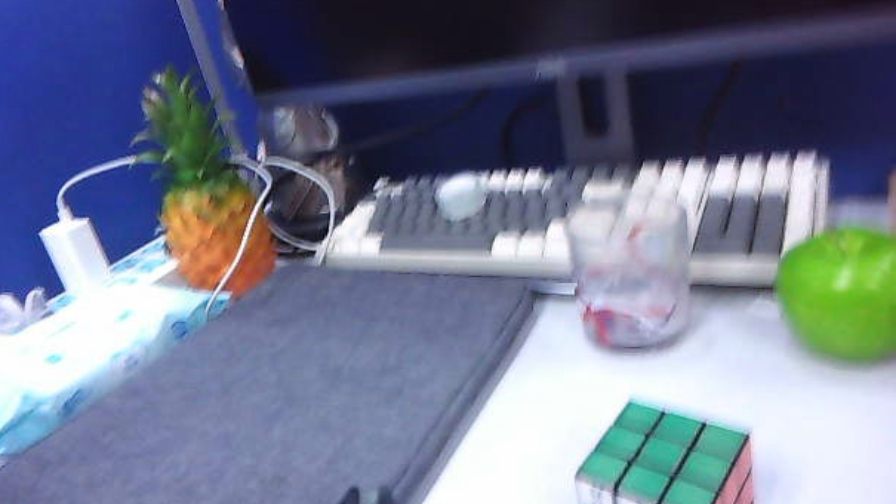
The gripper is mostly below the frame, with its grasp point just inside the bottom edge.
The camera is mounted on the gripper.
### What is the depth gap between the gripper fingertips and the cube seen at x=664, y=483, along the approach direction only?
12.8 centimetres.

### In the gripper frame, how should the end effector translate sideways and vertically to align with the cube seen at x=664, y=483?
10.4 centimetres to the right and 15.6 centimetres down.

